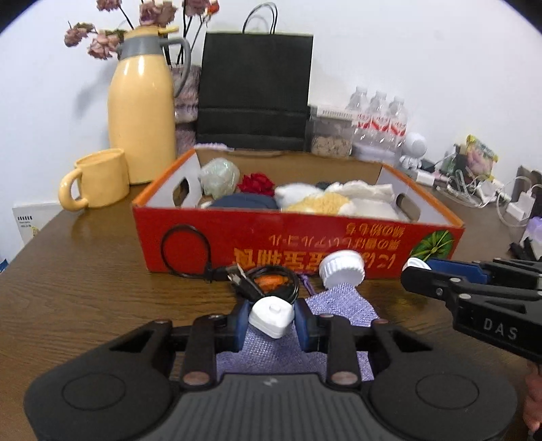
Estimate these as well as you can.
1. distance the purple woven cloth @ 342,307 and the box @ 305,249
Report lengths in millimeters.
I'd say 58 millimeters.
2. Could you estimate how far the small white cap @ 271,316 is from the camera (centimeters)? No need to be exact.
14 centimeters or so.
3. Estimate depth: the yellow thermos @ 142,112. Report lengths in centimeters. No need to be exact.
Depth: 36 centimeters.
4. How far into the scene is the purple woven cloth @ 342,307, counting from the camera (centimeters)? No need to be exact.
Looks like 19 centimeters.
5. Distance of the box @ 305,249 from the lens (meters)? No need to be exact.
About 0.21 meters from the camera.
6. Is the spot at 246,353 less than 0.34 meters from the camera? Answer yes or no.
Yes.
